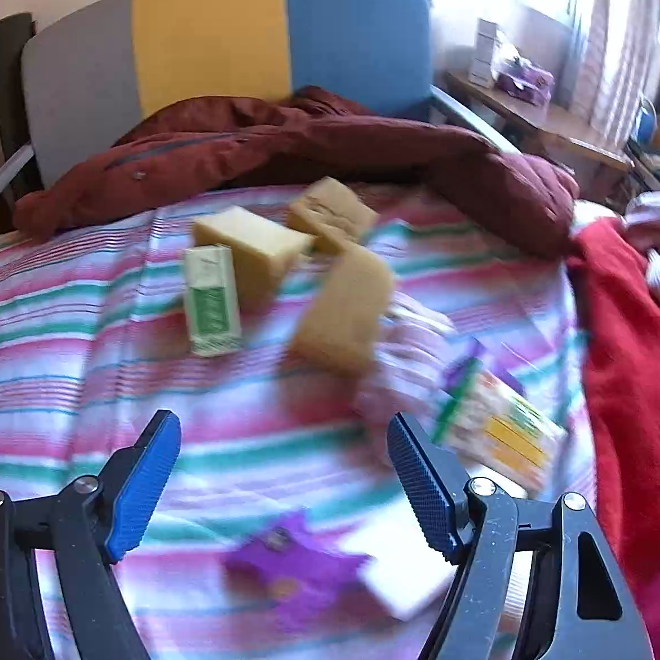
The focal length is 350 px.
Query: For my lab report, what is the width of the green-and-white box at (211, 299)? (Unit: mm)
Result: Around 35 millimetres across.
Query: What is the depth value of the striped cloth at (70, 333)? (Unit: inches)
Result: 10.5 inches, roughly.
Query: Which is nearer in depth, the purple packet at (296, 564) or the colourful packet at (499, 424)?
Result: The purple packet is the nearer one.
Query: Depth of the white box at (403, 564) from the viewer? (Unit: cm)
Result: That's 13.2 centimetres.
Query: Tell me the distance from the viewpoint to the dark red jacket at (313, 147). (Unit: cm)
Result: 33.9 centimetres or so.
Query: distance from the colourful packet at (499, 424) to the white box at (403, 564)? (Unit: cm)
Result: Looks like 9.7 centimetres.
